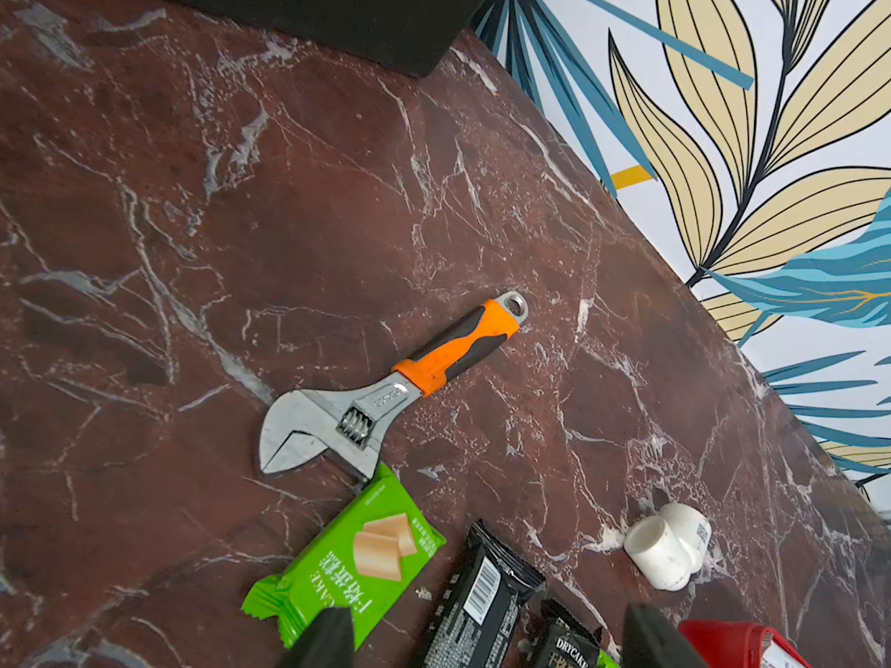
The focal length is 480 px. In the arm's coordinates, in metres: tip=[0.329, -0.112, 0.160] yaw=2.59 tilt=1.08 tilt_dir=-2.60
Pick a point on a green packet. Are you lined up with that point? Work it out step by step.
Green packet: at (350, 557)
Where the gripper would land if lowered straight down: (260, 610)
Error right in the image ~ 0.034 m
Error up in the image ~ 0.019 m
Image right, in the arm's axes = (cos(yaw), sin(yaw)) = (cos(2.59), sin(2.59)) = (-0.852, 0.524)
Image up, in the arm's axes = (-sin(yaw), cos(yaw)) = (-0.524, -0.852)
Move = error right * image right + error up * image up = 0.034 * (-0.852, 0.524) + 0.019 * (-0.524, -0.852) = (-0.039, 0.002) m
Target = tip + move = (0.329, -0.112) + (-0.039, 0.002) = (0.290, -0.110) m
Length of the move = sqrt((-0.039)**2 + 0.002**2) = 0.039 m
Lined up (within 0.02 m)? 0.039 >= 0.02, so no
